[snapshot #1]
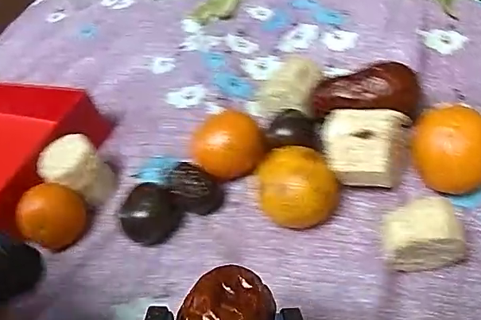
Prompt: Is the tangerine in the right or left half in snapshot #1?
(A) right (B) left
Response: (A) right

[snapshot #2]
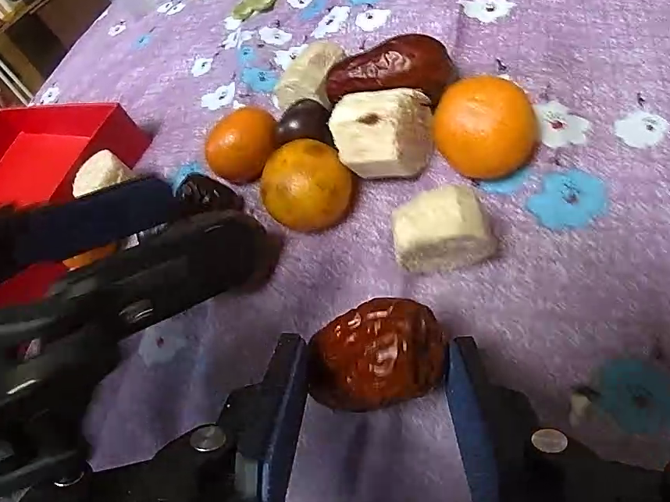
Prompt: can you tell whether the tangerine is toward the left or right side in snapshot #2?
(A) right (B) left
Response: (A) right

